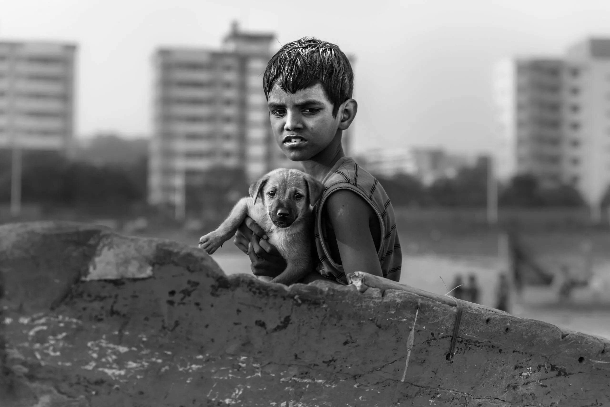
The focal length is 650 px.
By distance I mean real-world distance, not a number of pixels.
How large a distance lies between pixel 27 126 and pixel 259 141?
2266 centimetres

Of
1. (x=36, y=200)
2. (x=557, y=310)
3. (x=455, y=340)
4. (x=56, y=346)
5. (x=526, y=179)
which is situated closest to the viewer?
(x=56, y=346)

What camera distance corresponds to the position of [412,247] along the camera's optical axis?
40906 mm

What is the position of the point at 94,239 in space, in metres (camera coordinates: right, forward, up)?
(-0.61, 1.89, -0.10)

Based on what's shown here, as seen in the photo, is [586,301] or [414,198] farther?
[414,198]

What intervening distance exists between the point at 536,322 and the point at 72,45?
71.5 meters

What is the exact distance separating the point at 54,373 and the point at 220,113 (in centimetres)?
6636

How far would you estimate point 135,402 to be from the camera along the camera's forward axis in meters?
1.91

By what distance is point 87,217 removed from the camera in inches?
1622

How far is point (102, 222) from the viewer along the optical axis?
133ft

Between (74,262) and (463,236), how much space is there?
43.8m

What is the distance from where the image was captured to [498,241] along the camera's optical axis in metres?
42.1

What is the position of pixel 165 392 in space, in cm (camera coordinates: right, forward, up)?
(-41, 194, -56)

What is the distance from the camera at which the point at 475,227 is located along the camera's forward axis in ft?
148

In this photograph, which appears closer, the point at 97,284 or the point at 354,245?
the point at 97,284

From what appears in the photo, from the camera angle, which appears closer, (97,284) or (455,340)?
(97,284)

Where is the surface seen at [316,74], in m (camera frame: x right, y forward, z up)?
(0.04, 2.38, 0.47)

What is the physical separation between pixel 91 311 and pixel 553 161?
7520cm

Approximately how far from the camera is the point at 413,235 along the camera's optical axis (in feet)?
140

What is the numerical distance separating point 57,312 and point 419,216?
1710 inches

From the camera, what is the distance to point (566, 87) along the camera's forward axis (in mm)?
70250

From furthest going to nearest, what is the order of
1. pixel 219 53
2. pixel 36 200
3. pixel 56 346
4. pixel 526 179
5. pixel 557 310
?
pixel 219 53
pixel 526 179
pixel 36 200
pixel 557 310
pixel 56 346

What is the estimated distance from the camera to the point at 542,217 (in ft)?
159
